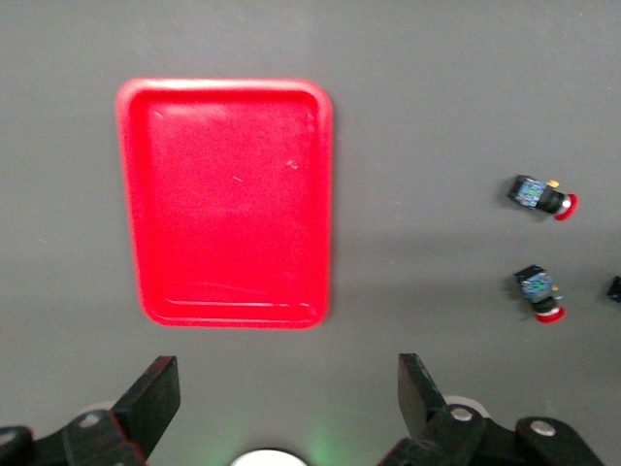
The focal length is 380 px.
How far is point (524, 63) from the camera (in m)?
0.468
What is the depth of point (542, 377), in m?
0.581
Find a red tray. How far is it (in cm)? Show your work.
Position in the image: (227, 157)
Edge pixels: (223, 326), (224, 79)
Span in the image = sqrt((224 - 223)^2 + (326 - 79)^2) = 247 px
Actual span ≈ 33.7 cm
Distance = focal length * actual span / span in the image = 380 * 33.7 / 247 = 51.8 cm
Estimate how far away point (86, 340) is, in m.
0.576
